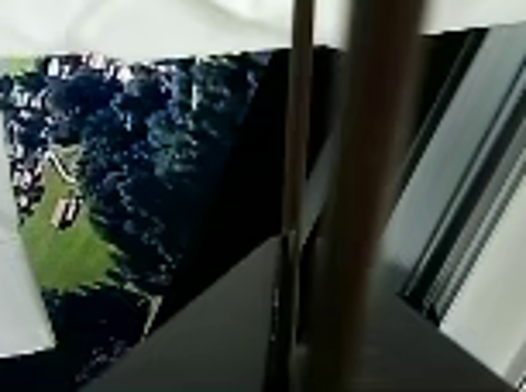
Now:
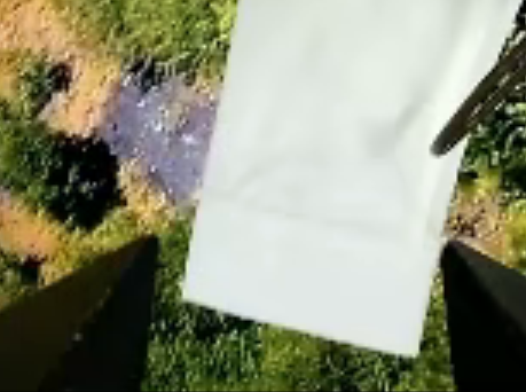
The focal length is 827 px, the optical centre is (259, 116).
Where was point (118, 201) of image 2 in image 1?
out of view
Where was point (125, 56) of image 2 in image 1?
out of view
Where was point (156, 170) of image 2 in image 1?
out of view
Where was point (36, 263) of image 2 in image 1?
out of view
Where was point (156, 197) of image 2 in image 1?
out of view
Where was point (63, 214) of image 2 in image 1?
out of view
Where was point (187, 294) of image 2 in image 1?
out of view
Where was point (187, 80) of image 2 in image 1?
out of view
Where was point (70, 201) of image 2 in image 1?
out of view
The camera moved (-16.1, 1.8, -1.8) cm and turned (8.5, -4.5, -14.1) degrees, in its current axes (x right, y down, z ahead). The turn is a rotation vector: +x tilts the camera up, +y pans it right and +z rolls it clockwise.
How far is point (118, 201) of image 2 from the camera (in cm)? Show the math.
Same point in image 1: out of view, so can't triangulate
Depth ≈ 39.6 cm
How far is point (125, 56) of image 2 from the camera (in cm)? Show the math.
Same point in image 1: out of view, so can't triangulate
Depth ≈ 38.3 cm
